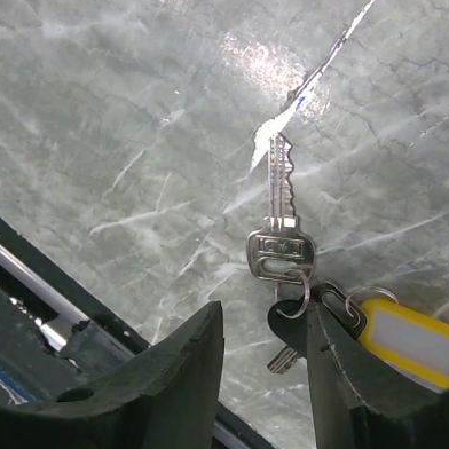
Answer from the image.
Rejecting the object shown lower in the frame, which of the silver-bladed key located at (282, 252) or the yellow tag located at (419, 344) would be chosen?
A) the silver-bladed key B) the yellow tag
Answer: A) the silver-bladed key
If the silver-bladed key located at (282, 252) tows the yellow tag located at (419, 344) behind it, which way is the pair heading in the image, left or right?
A) right B) left
Answer: B) left
Which has less clearance from the photo's top edge, the yellow tag located at (419, 344) or the silver-bladed key located at (282, 252)?
A) the yellow tag B) the silver-bladed key
Answer: B) the silver-bladed key
Shifting the yellow tag located at (419, 344) which way, right or left in the camera view, would widen the horizontal gap between it and the silver-bladed key located at (282, 252)?
A) right B) left
Answer: A) right
